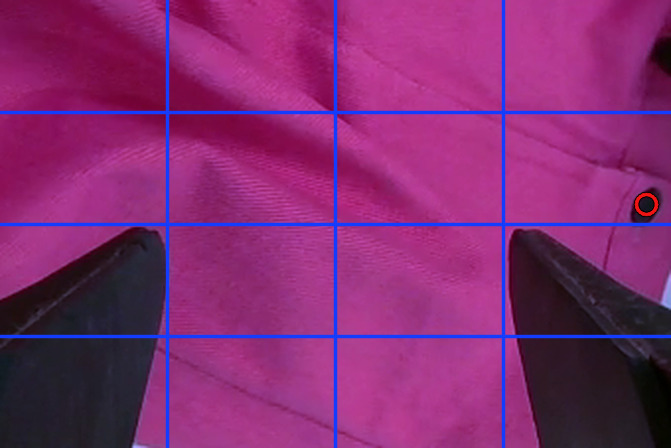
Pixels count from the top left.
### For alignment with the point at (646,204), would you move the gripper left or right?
Right

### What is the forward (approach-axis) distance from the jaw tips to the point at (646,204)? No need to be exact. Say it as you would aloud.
Fifteen centimetres

